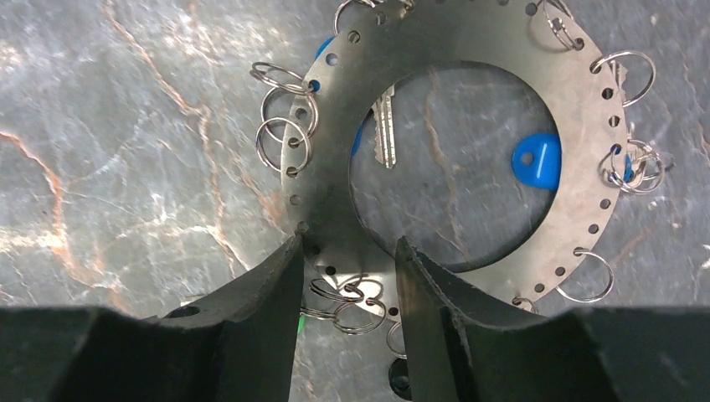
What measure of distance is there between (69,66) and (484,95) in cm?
16.0

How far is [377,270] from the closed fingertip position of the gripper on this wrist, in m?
0.019

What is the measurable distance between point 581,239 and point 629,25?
0.289 ft

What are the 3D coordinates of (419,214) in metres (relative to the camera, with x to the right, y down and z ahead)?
(0.028, 0.005, 0.154)

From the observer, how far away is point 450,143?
148mm

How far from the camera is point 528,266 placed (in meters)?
0.160

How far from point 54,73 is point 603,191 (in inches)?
8.84

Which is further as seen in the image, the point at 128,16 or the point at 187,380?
the point at 128,16

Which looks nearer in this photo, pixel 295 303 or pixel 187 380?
pixel 187 380

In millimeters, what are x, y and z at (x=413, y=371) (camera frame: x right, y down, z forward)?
(18, 51, 108)

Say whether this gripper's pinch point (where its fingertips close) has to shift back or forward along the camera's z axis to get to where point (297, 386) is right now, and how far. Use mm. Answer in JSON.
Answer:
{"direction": "forward", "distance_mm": 19}

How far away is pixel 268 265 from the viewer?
0.109 metres

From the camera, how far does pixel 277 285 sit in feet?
0.312

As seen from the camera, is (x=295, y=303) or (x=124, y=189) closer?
(x=295, y=303)

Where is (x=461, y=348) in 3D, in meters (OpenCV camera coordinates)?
(0.018, 0.024, 0.060)

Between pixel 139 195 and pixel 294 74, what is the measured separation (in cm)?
8.0

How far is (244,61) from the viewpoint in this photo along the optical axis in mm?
138

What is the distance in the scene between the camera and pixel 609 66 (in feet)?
0.468

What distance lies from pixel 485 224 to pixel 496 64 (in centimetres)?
6.5

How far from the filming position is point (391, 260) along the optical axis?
0.156 meters

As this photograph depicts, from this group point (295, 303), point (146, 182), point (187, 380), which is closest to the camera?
point (187, 380)

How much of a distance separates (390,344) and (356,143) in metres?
0.093

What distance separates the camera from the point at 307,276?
157 mm

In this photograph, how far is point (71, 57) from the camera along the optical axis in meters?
0.134

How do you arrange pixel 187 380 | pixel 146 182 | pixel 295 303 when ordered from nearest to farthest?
1. pixel 187 380
2. pixel 295 303
3. pixel 146 182

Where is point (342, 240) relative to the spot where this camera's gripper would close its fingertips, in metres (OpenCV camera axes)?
(-0.003, 0.000, 0.004)

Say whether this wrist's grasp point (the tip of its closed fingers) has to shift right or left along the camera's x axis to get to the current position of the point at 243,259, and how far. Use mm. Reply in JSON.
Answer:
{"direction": "left", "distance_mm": 45}
